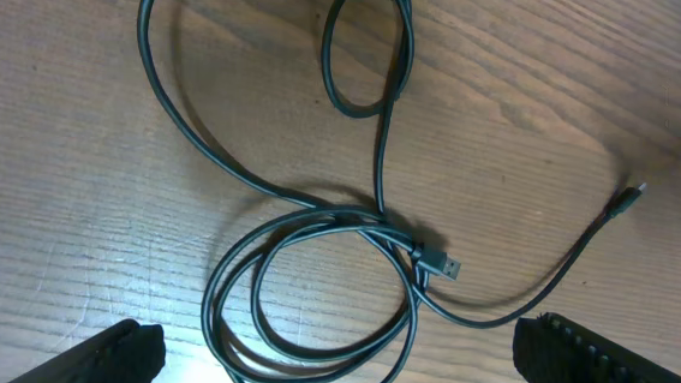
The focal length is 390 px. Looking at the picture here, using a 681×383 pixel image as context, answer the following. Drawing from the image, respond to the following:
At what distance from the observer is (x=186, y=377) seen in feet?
0.701

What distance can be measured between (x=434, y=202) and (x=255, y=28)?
14.6 cm

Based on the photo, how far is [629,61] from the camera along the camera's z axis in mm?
283

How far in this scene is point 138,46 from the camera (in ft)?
0.634

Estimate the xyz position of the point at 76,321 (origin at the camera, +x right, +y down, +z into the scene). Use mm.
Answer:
(-136, 67, 196)

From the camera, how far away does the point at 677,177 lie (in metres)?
0.307

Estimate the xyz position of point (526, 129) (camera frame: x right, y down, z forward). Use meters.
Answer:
(0.125, -0.042, 0.263)

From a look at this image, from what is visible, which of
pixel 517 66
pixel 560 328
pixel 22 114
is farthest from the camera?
pixel 517 66

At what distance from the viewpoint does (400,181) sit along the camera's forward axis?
0.788 feet

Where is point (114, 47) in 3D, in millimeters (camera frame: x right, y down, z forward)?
(-111, -71, 191)

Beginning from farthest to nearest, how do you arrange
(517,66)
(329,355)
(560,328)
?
1. (517,66)
2. (329,355)
3. (560,328)

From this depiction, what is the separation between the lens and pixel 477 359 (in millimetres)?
268

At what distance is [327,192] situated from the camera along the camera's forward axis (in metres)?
0.228

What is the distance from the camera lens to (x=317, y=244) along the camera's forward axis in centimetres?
22.9

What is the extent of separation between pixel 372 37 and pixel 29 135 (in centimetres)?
18.4

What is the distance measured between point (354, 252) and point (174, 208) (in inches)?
4.13

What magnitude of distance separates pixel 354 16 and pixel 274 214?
122 mm

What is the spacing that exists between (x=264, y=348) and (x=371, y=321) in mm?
67

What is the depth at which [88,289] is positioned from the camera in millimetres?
196

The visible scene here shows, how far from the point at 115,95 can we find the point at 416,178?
0.171 meters

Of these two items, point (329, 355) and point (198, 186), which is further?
point (329, 355)

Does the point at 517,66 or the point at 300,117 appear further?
the point at 517,66
